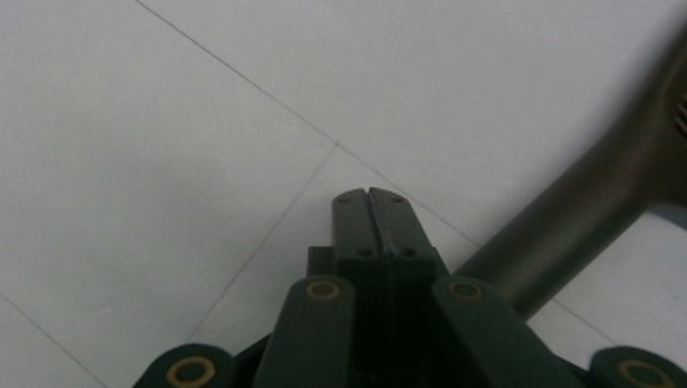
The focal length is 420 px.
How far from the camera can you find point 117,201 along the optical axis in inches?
4.59

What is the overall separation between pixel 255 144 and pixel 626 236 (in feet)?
0.330

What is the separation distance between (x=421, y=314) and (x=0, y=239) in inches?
4.83

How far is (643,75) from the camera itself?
0.112 metres

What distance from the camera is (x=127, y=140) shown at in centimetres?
11.8

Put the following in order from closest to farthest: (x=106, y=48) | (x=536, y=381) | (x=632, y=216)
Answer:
(x=536, y=381) → (x=632, y=216) → (x=106, y=48)

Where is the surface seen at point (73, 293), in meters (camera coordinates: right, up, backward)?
(-0.077, -0.028, -0.115)

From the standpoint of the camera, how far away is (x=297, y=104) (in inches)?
4.58

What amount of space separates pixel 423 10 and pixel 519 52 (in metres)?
0.028

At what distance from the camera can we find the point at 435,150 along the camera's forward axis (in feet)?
0.371

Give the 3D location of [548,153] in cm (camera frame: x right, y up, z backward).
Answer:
(5.4, 1.1, -11.1)

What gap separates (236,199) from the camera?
0.377 feet

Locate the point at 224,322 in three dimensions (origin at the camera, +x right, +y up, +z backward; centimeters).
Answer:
(-3.3, -3.5, -11.2)

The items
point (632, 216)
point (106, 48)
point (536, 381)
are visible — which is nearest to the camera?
point (536, 381)

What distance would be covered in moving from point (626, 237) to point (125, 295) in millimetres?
135

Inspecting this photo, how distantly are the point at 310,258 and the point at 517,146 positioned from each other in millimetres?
64

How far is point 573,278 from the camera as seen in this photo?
108mm

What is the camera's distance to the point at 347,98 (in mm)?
116

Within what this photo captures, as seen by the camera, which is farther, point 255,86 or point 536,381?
point 255,86

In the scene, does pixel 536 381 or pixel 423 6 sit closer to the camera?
pixel 536 381

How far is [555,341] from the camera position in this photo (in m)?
0.107

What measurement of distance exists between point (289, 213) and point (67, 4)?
9.3 centimetres

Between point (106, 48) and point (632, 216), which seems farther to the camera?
point (106, 48)
